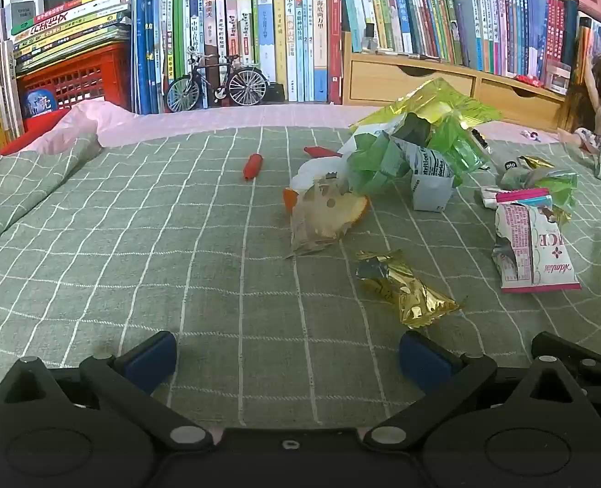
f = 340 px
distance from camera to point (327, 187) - 22 cm.
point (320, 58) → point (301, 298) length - 50 cm.
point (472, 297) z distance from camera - 18 cm.
